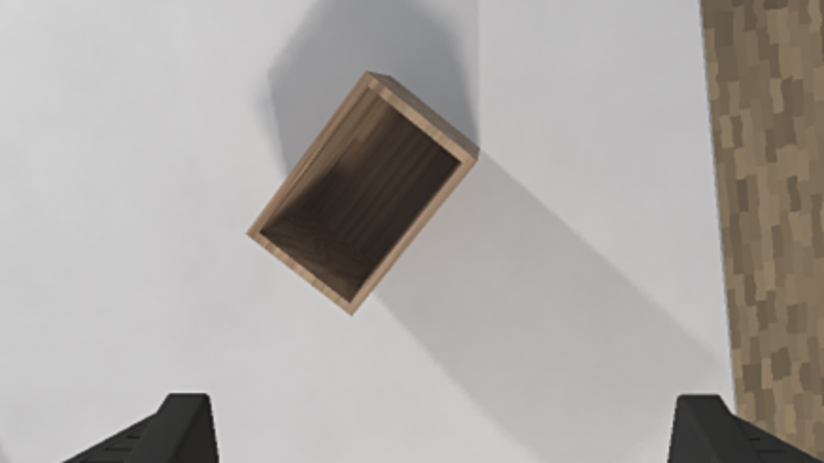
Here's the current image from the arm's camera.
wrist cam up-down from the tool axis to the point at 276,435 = 8.1 inches down
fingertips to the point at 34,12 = 9.3 inches to the left, 1.9 inches up and 12.6 inches forward
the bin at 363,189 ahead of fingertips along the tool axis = 11.3 inches
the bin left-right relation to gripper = left
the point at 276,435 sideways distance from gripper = 4.1 inches to the left
